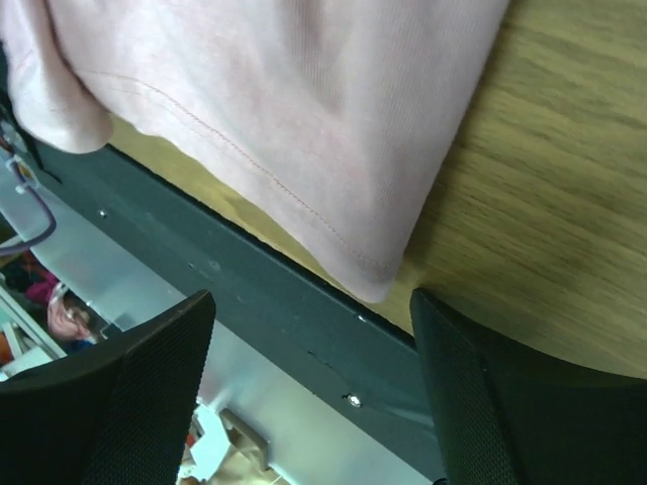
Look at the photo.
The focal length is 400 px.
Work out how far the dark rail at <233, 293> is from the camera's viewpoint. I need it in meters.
Maybe 0.262 meters.
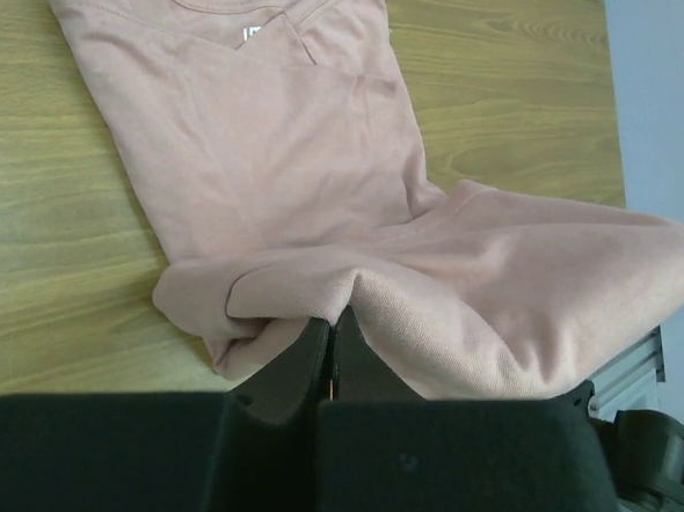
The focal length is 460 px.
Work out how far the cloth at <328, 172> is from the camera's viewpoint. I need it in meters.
Maybe 0.333 meters.
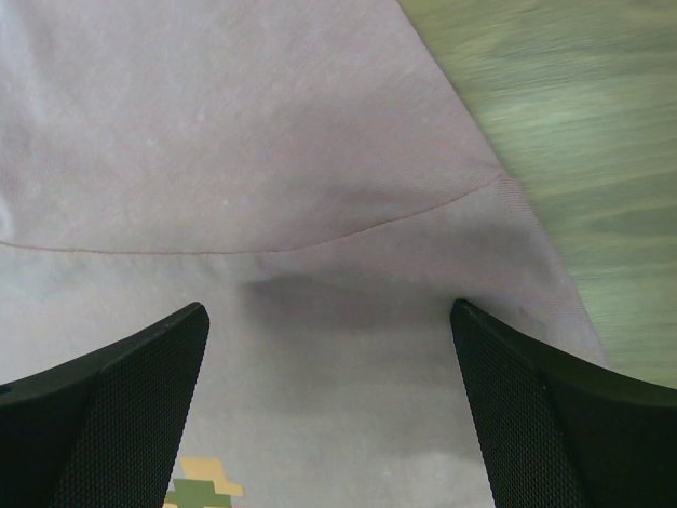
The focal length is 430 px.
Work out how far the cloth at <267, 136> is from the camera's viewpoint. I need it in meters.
Maybe 0.152 meters.
